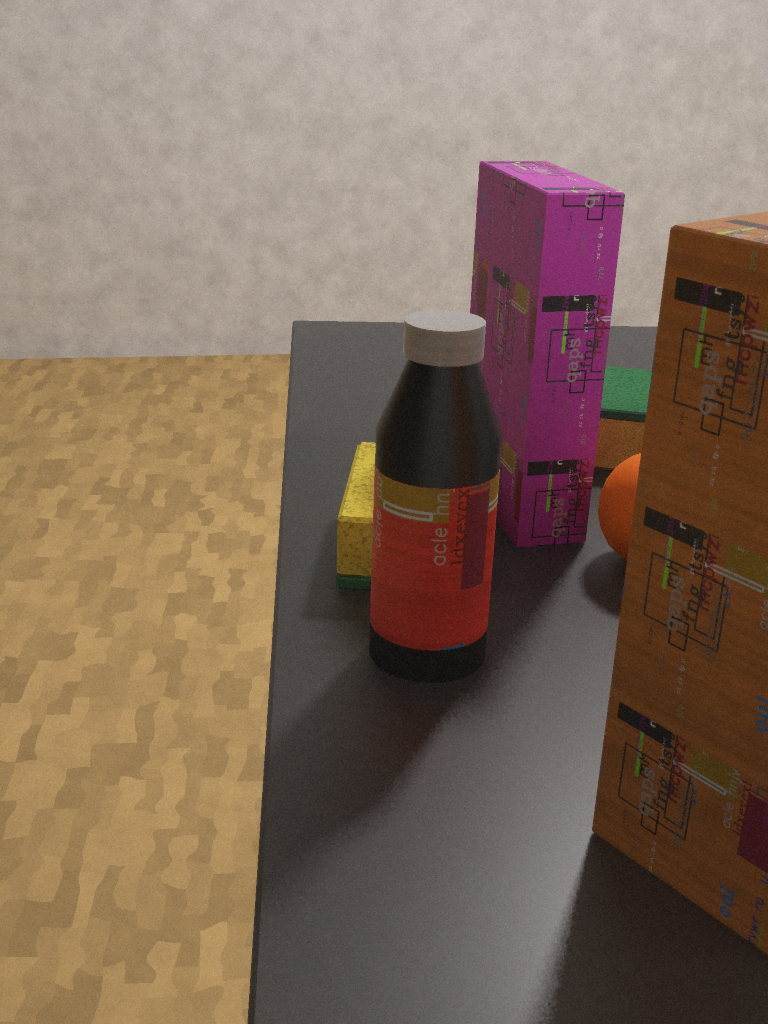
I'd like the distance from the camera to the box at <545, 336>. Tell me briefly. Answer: Estimated at 53.8 cm.
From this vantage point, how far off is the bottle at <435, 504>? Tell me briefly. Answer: 43.5 cm or so.
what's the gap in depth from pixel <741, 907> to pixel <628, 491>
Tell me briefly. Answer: 19.7 cm behind.
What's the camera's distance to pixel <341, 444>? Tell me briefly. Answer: About 70.4 cm from the camera.
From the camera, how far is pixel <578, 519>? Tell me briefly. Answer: I'd say 58.3 cm.
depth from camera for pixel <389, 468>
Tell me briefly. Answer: Roughly 43.9 cm.
